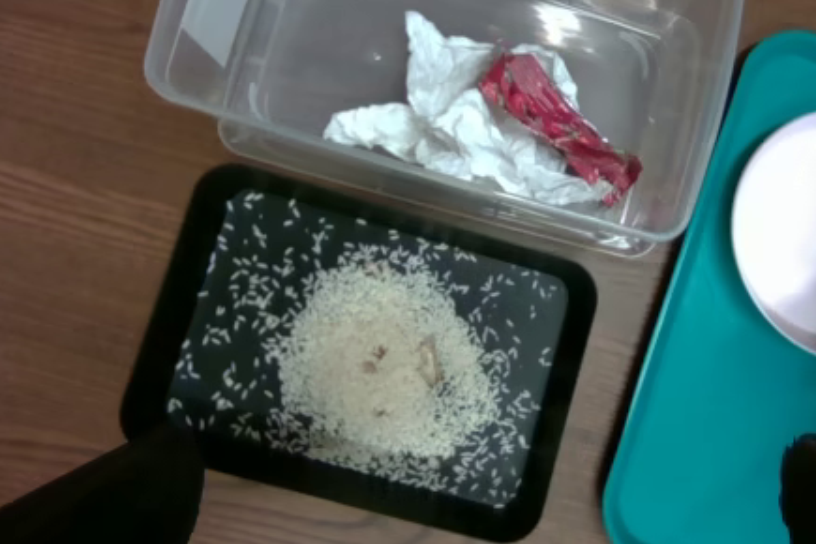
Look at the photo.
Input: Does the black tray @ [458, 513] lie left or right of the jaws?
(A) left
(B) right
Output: A
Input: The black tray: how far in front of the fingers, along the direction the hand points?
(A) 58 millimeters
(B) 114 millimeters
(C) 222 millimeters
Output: C
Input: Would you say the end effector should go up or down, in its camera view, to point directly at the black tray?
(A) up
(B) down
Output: B
